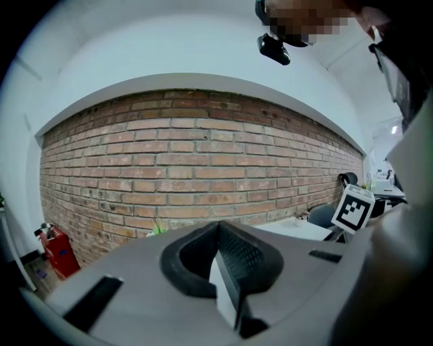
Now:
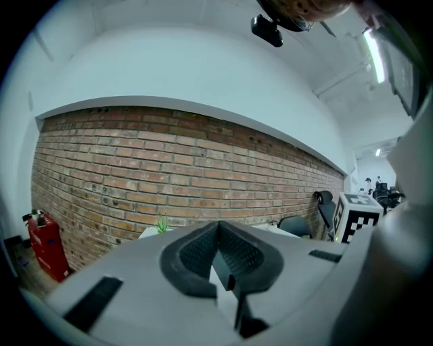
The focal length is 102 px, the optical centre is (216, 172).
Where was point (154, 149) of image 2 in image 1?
[146, 138]
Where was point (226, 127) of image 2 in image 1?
[231, 101]
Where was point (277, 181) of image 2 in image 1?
[300, 163]
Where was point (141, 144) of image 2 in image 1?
[132, 136]
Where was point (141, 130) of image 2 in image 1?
[131, 121]
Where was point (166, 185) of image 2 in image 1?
[163, 181]
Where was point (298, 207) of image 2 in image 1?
[324, 193]
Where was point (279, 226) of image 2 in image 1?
[307, 218]
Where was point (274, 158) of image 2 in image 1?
[295, 135]
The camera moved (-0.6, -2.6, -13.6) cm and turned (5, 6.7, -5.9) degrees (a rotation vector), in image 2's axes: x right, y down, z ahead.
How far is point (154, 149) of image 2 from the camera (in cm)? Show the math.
Match in image 1: (146, 138)
Lens distortion: too large to triangulate
Depth by eye: about 51.7 cm
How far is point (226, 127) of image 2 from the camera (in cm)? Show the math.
Match in image 1: (231, 101)
Lens distortion: too large to triangulate
Depth by eye: about 66.0 cm
